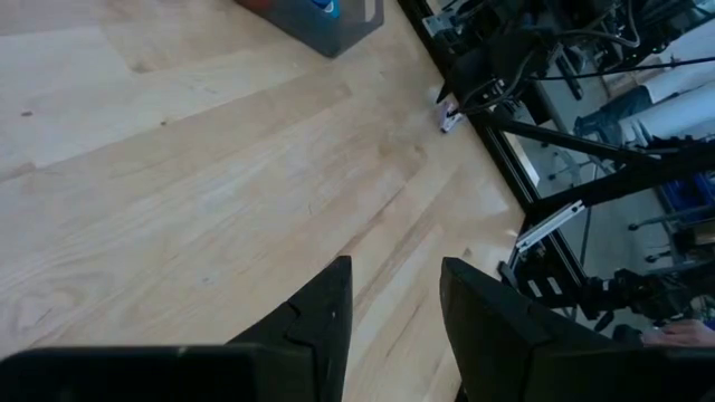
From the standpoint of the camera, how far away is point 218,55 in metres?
0.363

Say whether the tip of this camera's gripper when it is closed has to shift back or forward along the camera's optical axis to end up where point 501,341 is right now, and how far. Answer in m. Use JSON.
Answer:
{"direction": "back", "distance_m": 0.040}

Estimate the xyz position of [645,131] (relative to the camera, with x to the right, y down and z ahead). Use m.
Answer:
(3.110, -0.806, 3.907)

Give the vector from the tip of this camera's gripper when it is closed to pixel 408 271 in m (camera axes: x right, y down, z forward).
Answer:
(0.049, 0.064, 0.340)

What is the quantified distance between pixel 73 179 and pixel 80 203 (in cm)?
1.8

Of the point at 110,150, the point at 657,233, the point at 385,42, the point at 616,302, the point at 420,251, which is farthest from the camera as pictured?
the point at 657,233

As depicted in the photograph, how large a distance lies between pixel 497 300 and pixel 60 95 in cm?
32.1

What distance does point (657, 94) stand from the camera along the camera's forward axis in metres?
3.961

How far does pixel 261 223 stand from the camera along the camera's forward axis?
336 millimetres

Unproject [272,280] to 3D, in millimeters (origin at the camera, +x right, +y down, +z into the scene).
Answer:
(-79, 68, 323)

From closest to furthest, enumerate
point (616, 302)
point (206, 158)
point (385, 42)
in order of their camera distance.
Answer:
point (206, 158) < point (385, 42) < point (616, 302)

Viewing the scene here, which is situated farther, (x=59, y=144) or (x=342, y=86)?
(x=342, y=86)

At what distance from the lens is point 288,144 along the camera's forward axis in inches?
15.25

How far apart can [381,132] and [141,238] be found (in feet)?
1.098

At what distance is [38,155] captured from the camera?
23.9 centimetres

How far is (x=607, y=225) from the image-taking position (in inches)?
178.68

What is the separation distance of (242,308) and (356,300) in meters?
0.126

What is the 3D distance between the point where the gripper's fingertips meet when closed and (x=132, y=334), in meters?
0.221

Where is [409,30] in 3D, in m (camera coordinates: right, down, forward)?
(0.091, -0.323, 0.668)

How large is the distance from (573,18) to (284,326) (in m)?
0.554

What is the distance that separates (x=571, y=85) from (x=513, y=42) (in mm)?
860

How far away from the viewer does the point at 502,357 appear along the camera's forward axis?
7.0 cm

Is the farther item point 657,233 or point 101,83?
point 657,233

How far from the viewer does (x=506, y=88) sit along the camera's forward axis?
490 millimetres

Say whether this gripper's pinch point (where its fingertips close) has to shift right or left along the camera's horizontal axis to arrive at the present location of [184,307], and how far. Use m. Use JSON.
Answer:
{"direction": "left", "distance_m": 0.141}

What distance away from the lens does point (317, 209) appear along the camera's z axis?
15.20 inches

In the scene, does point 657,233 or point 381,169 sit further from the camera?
point 657,233
